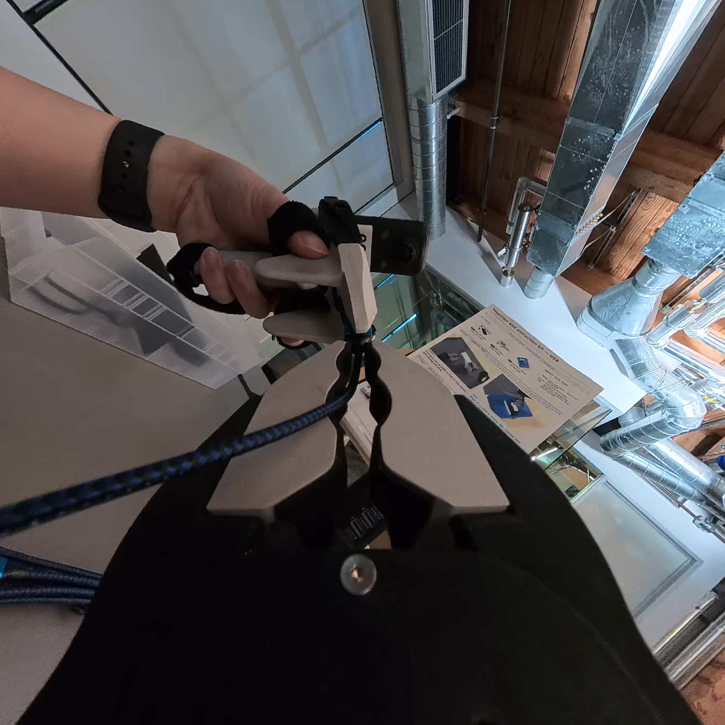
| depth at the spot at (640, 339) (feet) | 7.8 |
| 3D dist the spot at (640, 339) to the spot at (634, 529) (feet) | 7.2 |
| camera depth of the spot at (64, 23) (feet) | 5.4 |
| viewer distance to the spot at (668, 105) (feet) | 6.1 |
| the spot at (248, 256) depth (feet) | 0.7 |
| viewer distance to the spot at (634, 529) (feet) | 10.4 |
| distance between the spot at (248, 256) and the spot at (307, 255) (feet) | 0.2 |
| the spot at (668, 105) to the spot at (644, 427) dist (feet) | 7.5 |
